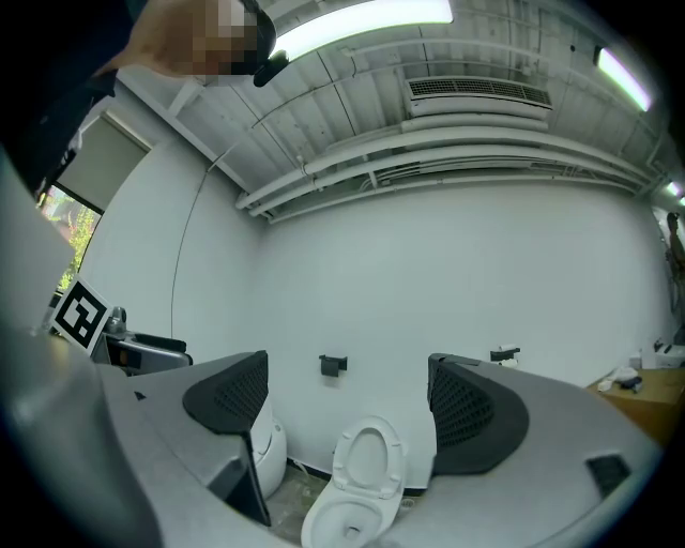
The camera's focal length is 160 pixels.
(1) What depth would a depth sensor at the camera report for the spot at pixel (349, 267)?
Options: 283 centimeters | 28 centimeters | 61 centimeters | 131 centimeters
Solution: 131 centimeters
(2) If you measured straight from the spot at pixel (467, 178) to the spot at pixel (349, 267) with a ruler, what would you get?
Options: 74 centimeters | 132 centimeters
Solution: 132 centimeters
(3) What's the z-distance of the spot at pixel (435, 200) from the camera?
Options: 123 centimeters | 199 centimeters | 322 centimeters
Solution: 123 centimeters
(4) Estimate the distance from the camera to the spot at pixel (467, 178).
Options: 108 centimeters | 57 centimeters
Solution: 108 centimeters
(5) Estimate the camera's range to the spot at pixel (434, 225).
Options: 116 centimeters | 252 centimeters
Solution: 116 centimeters
(6) In this picture, how far from the camera is the spot at pixel (330, 168)?
Options: 139 centimeters | 74 centimeters
Solution: 139 centimeters
